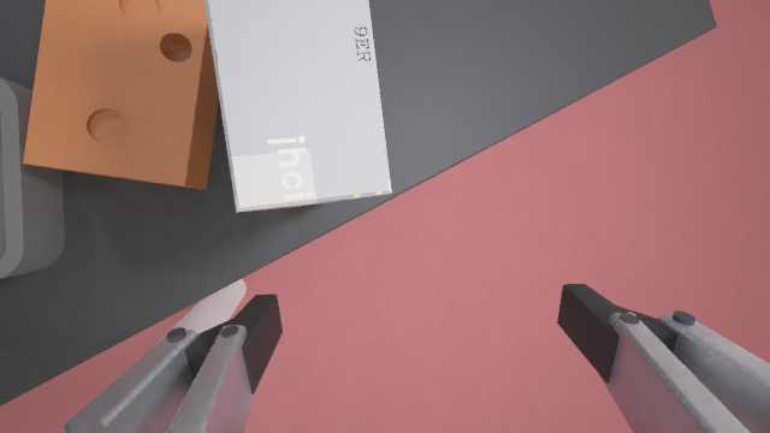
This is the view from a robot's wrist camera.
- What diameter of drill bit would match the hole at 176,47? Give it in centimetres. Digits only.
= 2
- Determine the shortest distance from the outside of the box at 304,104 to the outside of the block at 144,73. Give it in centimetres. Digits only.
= 3
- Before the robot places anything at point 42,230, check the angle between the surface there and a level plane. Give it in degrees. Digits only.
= 90
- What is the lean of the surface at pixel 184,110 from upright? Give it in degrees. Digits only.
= 90
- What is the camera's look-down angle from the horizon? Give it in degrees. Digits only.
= 75
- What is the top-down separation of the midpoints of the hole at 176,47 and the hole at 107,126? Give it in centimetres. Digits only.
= 6
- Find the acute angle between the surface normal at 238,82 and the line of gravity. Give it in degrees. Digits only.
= 0
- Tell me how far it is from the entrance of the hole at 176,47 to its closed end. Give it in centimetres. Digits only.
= 1
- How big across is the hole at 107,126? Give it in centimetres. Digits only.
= 2
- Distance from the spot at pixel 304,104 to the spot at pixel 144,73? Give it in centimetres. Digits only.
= 20
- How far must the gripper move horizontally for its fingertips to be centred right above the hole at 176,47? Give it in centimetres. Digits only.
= 18
